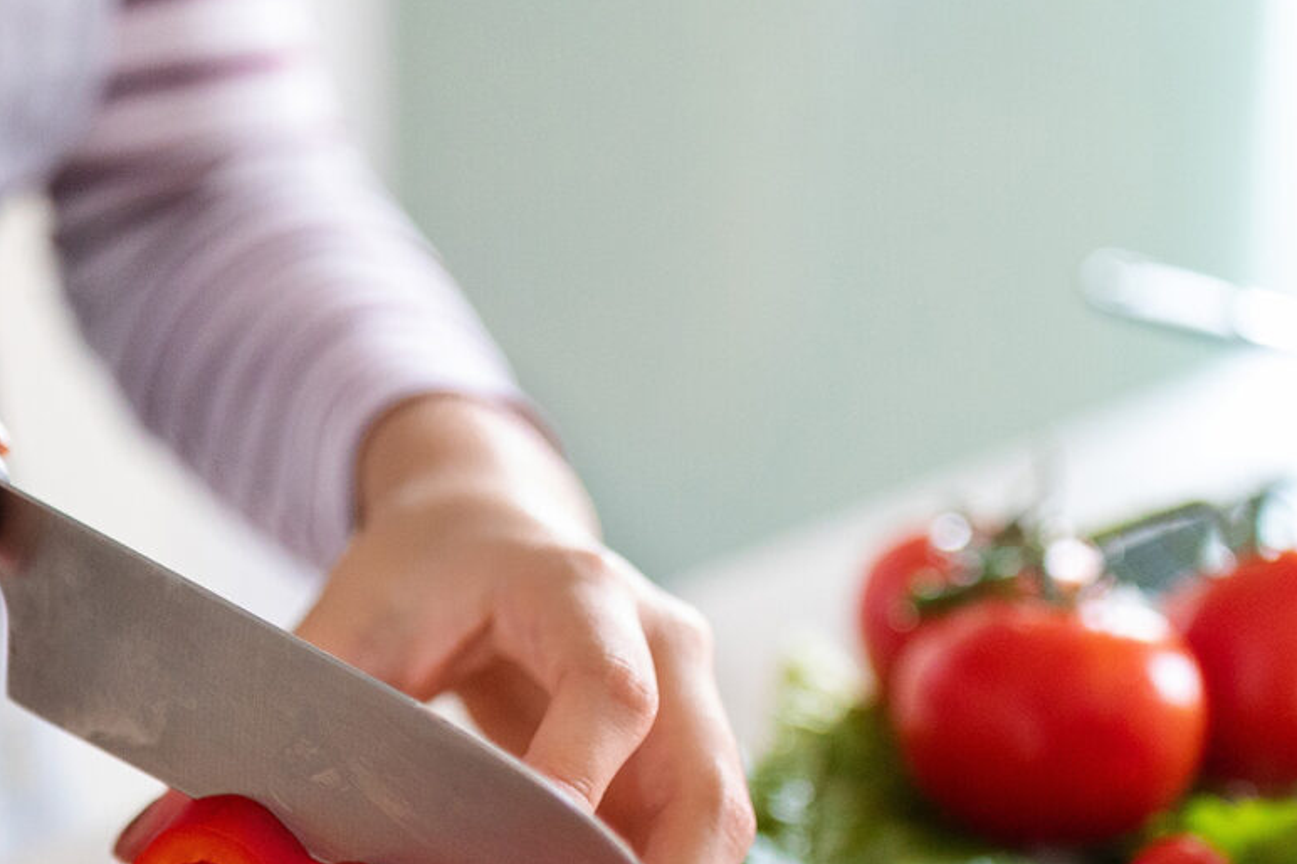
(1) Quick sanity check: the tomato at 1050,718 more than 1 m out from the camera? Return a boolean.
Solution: False
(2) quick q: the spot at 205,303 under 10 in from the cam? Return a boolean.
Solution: False
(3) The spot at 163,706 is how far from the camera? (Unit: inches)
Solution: 22.4
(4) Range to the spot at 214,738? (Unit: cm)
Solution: 56.6
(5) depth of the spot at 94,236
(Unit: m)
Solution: 0.828
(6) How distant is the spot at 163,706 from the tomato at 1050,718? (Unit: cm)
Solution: 21.1
